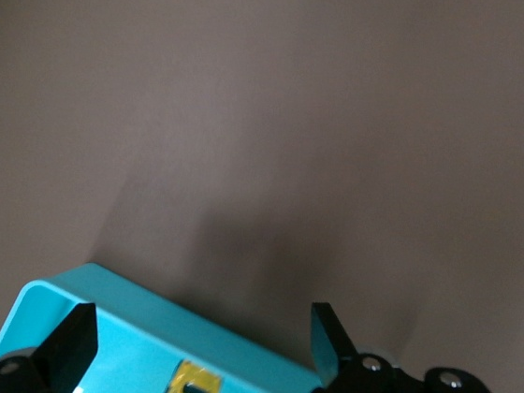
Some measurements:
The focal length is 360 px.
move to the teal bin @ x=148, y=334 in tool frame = 5 centimetres to the left, 6 centimetres down and 9 centimetres forward
